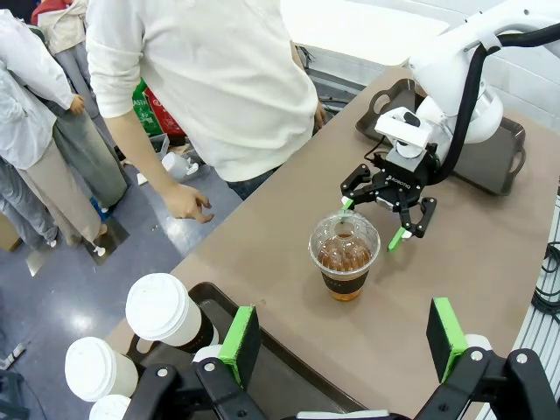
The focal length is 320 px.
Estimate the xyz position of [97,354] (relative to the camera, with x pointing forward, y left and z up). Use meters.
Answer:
(0.340, 0.239, -0.184)

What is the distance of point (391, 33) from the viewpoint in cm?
108.1

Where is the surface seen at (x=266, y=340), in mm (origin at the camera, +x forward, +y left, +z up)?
(481, 22, -202)

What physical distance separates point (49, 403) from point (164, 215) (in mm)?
1419

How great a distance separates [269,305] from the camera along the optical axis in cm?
52.5

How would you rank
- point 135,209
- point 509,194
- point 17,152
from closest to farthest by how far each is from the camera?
point 509,194
point 17,152
point 135,209

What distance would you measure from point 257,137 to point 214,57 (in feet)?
0.727

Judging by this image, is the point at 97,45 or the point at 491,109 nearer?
the point at 491,109

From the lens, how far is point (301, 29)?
121.0 centimetres

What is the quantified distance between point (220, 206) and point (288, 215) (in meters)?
1.295

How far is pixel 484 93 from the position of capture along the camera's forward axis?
368mm

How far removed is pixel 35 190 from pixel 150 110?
1062mm

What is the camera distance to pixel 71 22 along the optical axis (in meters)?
1.767

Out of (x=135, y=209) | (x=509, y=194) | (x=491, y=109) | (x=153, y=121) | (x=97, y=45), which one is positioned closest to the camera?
(x=491, y=109)

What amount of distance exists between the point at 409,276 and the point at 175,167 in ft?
5.796

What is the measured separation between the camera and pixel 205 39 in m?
0.502

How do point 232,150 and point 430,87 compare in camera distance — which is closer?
point 430,87

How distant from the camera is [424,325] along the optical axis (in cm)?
45.4

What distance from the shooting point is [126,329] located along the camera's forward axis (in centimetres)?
53.8

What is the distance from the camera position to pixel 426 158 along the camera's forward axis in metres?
0.442

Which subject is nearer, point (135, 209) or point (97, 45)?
point (97, 45)

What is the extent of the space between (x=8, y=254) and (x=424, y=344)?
10.028ft

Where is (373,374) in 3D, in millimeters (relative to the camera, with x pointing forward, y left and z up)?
(426, -142, -243)
